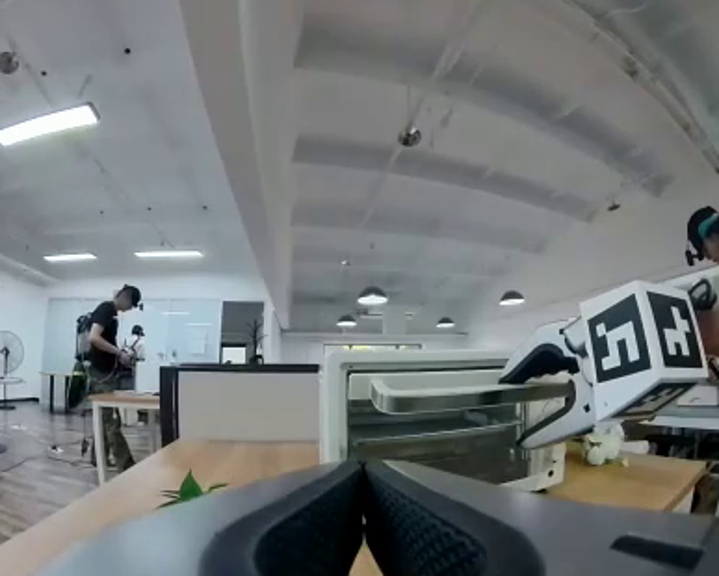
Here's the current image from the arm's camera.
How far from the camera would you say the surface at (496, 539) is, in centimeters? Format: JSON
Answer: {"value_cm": 4.5}
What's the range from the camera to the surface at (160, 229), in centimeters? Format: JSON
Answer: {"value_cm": 453.2}
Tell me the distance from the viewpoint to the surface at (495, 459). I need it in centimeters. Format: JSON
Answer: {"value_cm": 38.5}
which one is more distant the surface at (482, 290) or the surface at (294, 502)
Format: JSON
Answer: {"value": "surface at (482, 290)"}
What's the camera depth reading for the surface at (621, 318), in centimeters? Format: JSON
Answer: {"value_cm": 16.1}
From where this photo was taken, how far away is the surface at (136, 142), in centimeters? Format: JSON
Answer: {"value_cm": 269.7}
